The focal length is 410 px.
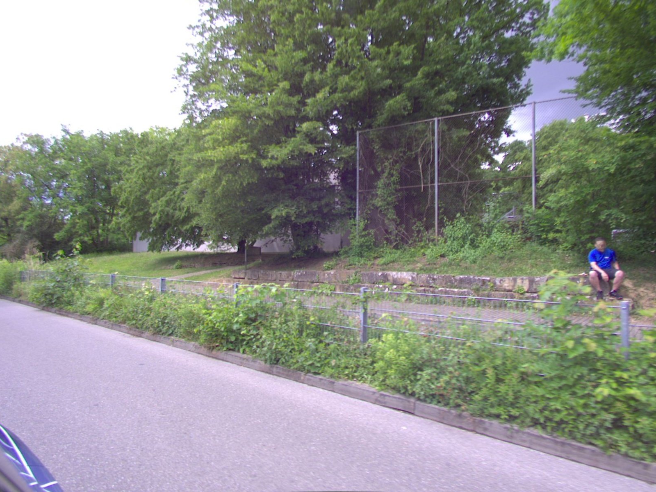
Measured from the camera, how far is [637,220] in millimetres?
8855

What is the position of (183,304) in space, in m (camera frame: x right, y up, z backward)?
(-2.42, -0.95, -6.95)

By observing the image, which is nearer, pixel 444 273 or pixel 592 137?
pixel 592 137

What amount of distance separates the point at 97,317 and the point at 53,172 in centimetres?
4515

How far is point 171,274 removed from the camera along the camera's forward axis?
85.9ft

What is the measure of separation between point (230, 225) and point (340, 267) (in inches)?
185

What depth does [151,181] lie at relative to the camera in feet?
91.6

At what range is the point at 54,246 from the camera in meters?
51.6

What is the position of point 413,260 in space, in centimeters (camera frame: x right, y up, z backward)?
(268, -44, -1267)

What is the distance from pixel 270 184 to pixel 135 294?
38.0 feet

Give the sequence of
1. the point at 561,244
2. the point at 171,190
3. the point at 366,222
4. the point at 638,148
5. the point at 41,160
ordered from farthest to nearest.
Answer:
the point at 41,160
the point at 171,190
the point at 366,222
the point at 561,244
the point at 638,148

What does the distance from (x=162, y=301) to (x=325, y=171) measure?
35.8ft

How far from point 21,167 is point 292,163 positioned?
138 feet

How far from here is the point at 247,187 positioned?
15704mm

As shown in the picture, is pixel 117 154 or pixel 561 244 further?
pixel 117 154

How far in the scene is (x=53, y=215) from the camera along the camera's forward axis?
161 feet

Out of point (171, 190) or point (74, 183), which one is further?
point (74, 183)

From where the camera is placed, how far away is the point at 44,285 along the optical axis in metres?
11.5

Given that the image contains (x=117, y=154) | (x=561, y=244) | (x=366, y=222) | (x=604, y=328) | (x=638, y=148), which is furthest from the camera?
(x=117, y=154)

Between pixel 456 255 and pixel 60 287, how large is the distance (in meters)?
11.1

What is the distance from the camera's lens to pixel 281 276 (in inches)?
592

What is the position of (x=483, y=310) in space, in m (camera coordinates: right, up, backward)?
(3.65, -1.47, -9.50)

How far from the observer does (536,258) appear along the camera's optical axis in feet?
34.5
